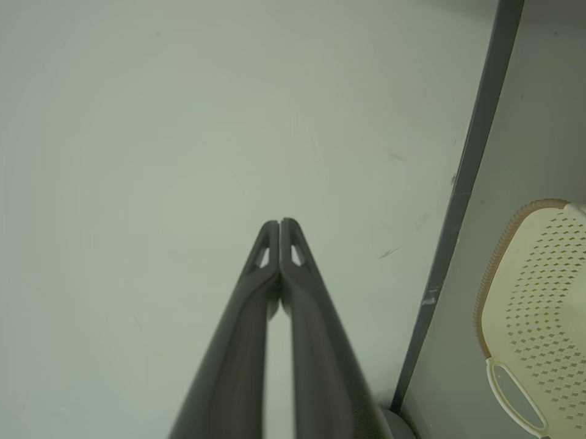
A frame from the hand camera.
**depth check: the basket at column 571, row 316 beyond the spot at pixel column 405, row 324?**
No.

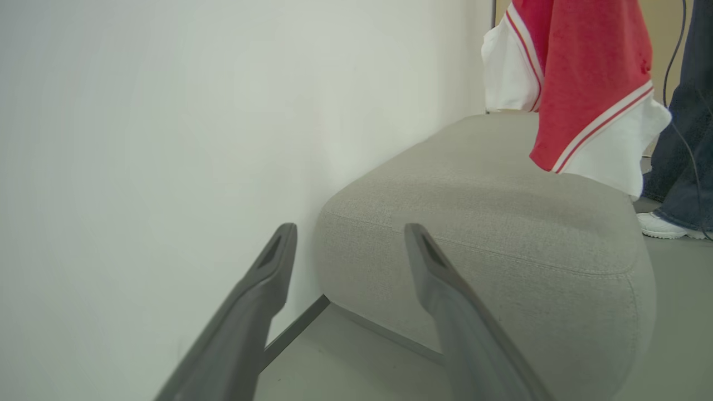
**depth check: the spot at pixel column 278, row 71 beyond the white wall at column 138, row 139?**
Yes.

